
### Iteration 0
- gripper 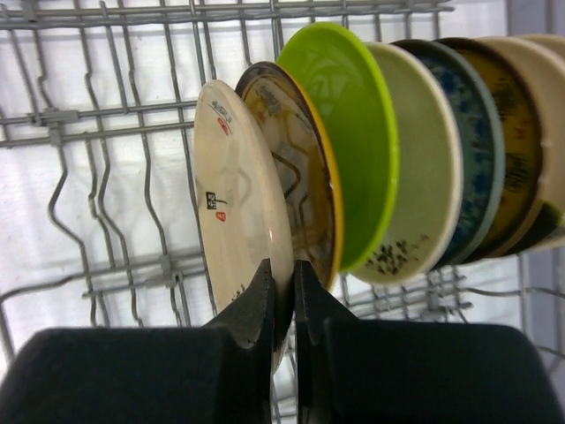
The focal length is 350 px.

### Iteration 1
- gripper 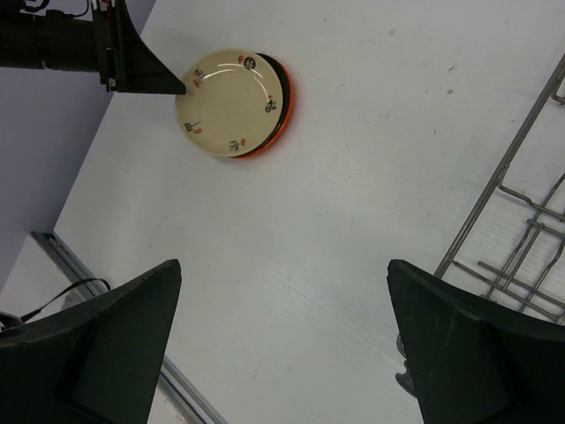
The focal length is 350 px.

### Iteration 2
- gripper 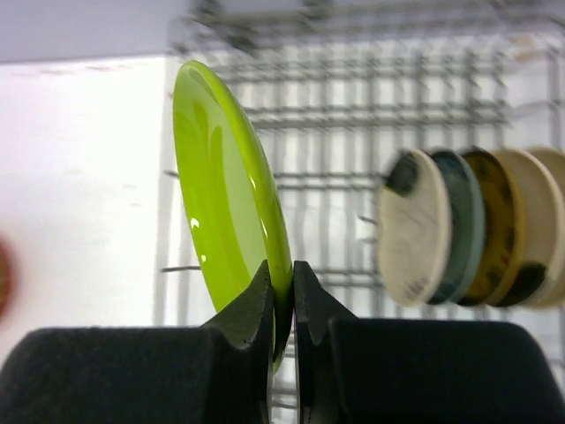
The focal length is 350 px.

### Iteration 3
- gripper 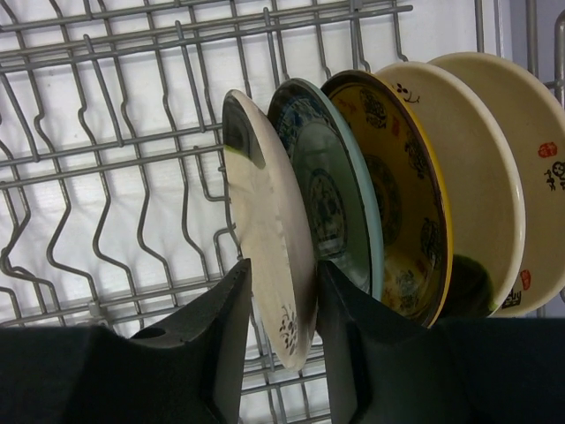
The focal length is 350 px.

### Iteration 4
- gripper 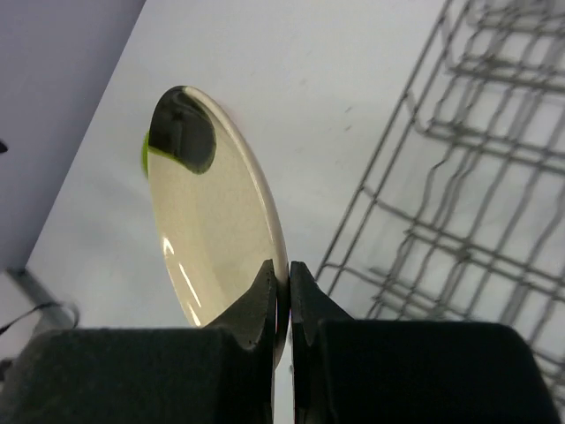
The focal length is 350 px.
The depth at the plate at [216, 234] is 0.20m.
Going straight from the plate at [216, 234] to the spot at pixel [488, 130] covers 0.33m.
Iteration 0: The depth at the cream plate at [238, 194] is 0.18m.
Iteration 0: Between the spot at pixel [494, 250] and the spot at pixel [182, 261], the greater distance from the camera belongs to the spot at pixel [182, 261].
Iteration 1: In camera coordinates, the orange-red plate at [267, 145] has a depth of 0.46m.
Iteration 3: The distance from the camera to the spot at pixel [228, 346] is 0.09m.
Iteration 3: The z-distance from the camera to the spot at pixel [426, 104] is 0.18m.
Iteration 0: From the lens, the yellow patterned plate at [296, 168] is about 0.18m away.
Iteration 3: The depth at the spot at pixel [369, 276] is 0.14m.
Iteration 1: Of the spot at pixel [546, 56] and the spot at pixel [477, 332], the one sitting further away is the spot at pixel [546, 56].
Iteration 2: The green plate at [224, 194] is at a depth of 0.20m.
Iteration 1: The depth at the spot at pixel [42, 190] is 0.69m.
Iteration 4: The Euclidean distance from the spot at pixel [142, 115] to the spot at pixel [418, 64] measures 0.49m.
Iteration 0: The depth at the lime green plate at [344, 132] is 0.18m.
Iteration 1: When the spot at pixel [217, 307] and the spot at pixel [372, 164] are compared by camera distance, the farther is the spot at pixel [217, 307].
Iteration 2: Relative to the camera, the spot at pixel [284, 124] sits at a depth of 0.47m.
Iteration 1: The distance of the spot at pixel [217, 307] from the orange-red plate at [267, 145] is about 0.23m.
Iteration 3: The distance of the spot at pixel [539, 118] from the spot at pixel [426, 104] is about 0.05m.
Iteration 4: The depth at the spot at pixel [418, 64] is 0.43m.
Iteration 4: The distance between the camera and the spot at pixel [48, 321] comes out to 0.65m.
